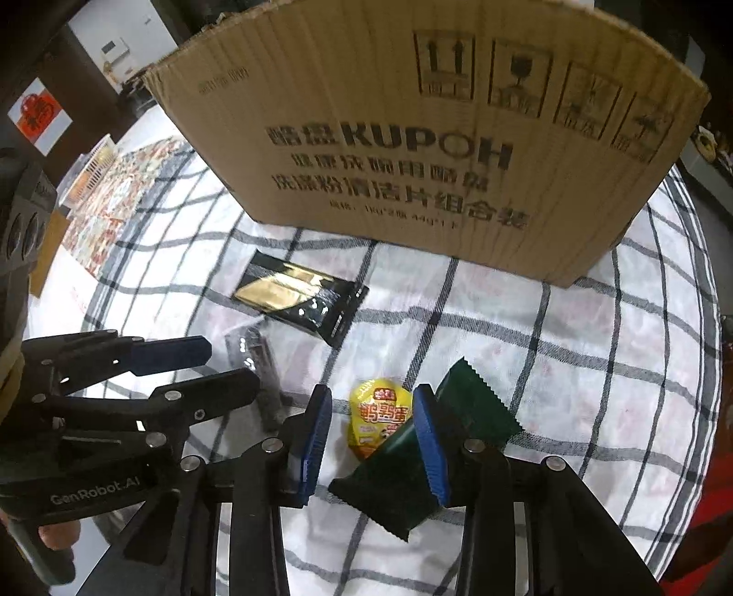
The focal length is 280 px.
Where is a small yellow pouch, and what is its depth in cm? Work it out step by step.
Position in the image: (374, 415)
Endpoints: (351, 391), (392, 434)
Size in pixels = √((392 − 351)² + (434 − 391)²) = 59 px
Actual size ≈ 2.9 cm
Distance from the camera = focal length × actual size ÷ size in pixels = 280 × 2.9 ÷ 59 = 13.8 cm
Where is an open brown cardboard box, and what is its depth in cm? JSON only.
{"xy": [412, 138], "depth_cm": 8.8}
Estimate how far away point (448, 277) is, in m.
0.164
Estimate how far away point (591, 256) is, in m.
0.106
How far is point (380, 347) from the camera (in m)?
0.158
